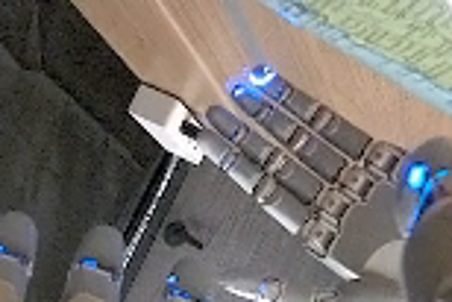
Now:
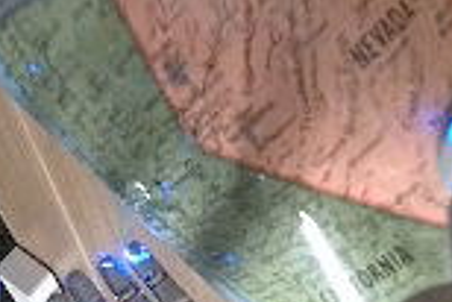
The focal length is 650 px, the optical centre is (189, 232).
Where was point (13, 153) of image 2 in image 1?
out of view
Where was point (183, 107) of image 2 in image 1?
out of view
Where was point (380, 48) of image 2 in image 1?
out of view
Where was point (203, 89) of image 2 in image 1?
out of view
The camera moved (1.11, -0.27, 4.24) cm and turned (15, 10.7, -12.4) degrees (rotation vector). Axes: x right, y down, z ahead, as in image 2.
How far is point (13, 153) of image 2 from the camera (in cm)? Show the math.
Match in image 1: out of view, so can't triangulate
Estimated depth ≈ 61.5 cm
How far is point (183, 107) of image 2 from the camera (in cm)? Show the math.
Match in image 1: out of view, so can't triangulate
Estimated depth ≈ 14.6 cm
